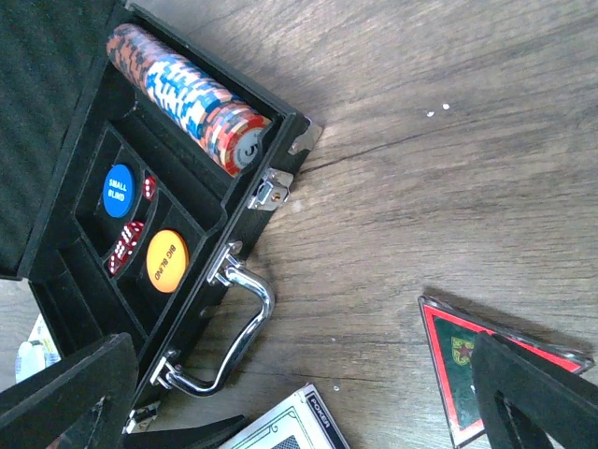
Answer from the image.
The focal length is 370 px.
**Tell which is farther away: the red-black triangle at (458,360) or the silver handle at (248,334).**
silver handle

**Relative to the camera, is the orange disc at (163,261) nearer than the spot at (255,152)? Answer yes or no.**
no

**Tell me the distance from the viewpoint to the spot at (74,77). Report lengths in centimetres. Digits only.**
30.6

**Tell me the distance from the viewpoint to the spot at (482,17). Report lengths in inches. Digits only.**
6.7

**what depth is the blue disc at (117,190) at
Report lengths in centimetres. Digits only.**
32.7

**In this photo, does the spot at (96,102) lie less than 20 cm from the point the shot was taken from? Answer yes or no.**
no

